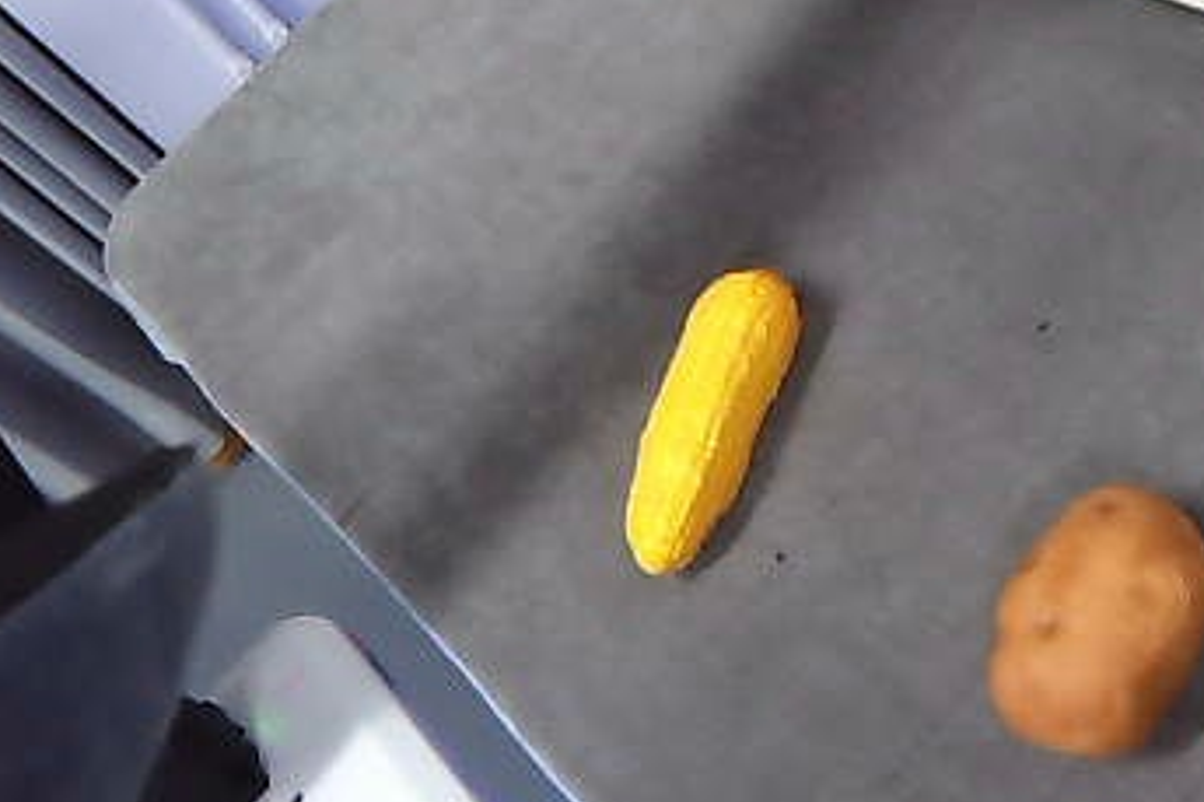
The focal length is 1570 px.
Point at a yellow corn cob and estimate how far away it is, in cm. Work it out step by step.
Position in the image: (740, 334)
Endpoints: (655, 400), (752, 439)
Size in pixels = √((752 − 655)² + (439 − 400)²) = 105 px
True size ≈ 4.3 cm
Distance = focal length × true size ÷ size in pixels = 1570 × 4.3 ÷ 105 = 64.3 cm
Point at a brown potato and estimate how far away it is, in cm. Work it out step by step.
Position in the image: (1107, 607)
Endpoints: (1021, 569), (1184, 677)
Size in pixels = √((1184 − 1021)² + (677 − 569)²) = 196 px
True size ≈ 6.0 cm
Distance = focal length × true size ÷ size in pixels = 1570 × 6.0 ÷ 196 = 48.1 cm
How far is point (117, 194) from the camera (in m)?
1.620
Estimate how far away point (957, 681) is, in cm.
9.1
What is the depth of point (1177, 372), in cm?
60.0
